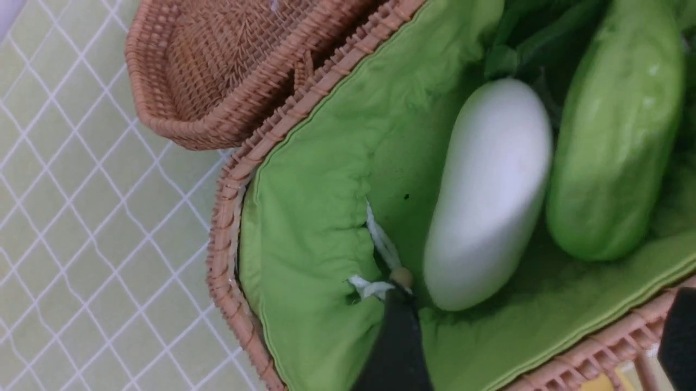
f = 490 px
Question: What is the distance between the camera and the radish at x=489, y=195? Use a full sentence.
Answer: From the lens, the radish at x=489, y=195 is about 0.241 m away.

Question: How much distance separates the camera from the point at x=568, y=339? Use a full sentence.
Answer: Relative to the camera, the point at x=568, y=339 sits at a depth of 0.184 m.

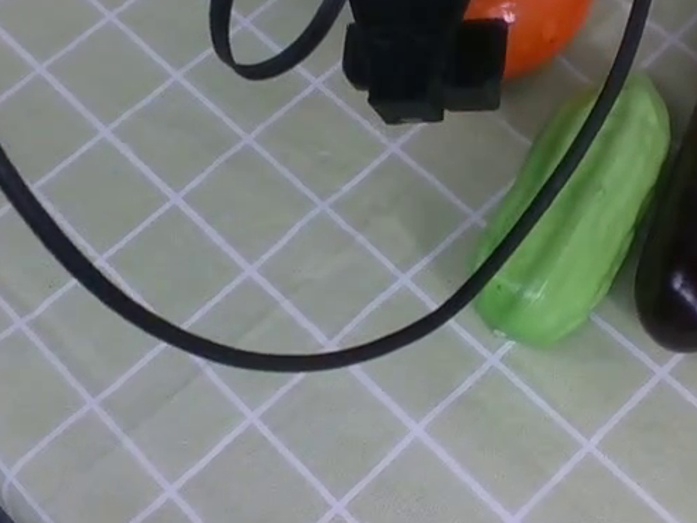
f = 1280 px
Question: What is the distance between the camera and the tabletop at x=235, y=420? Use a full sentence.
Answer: From the lens, the tabletop at x=235, y=420 is about 0.479 m away.

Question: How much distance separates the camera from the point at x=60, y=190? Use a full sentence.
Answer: Relative to the camera, the point at x=60, y=190 sits at a depth of 0.537 m.

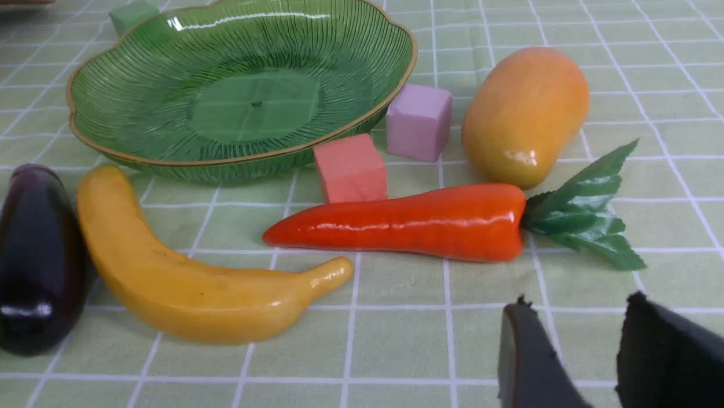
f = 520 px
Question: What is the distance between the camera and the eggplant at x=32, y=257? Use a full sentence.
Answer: From the lens, the eggplant at x=32, y=257 is about 0.261 m away.

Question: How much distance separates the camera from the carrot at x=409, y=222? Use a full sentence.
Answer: Relative to the camera, the carrot at x=409, y=222 sits at a depth of 0.273 m.

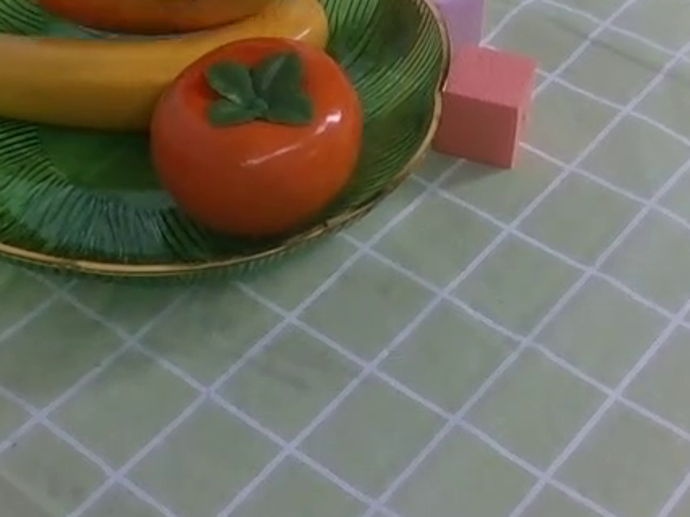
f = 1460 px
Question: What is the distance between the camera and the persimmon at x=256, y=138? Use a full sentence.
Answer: From the lens, the persimmon at x=256, y=138 is about 0.585 m away.

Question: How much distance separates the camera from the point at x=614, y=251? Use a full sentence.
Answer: Relative to the camera, the point at x=614, y=251 sits at a depth of 0.631 m.

